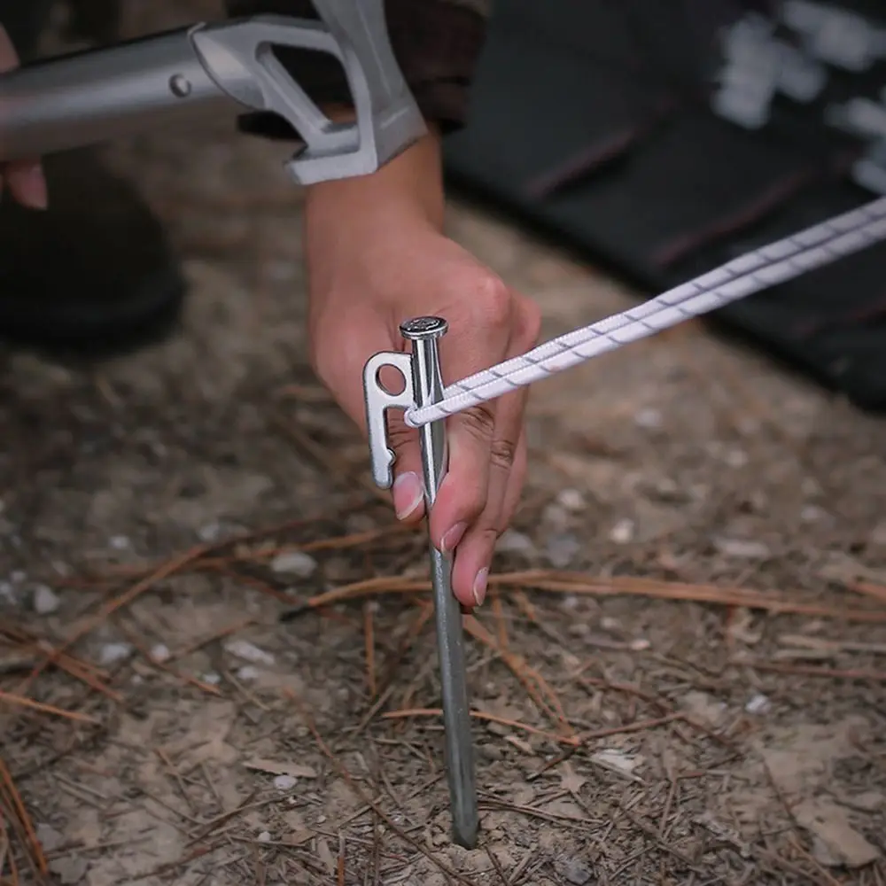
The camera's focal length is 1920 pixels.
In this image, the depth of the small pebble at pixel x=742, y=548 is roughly 89.9 centimetres.
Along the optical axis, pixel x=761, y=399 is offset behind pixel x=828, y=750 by 23.9 centimetres.
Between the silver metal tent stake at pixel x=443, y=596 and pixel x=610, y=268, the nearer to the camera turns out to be the silver metal tent stake at pixel x=443, y=596.
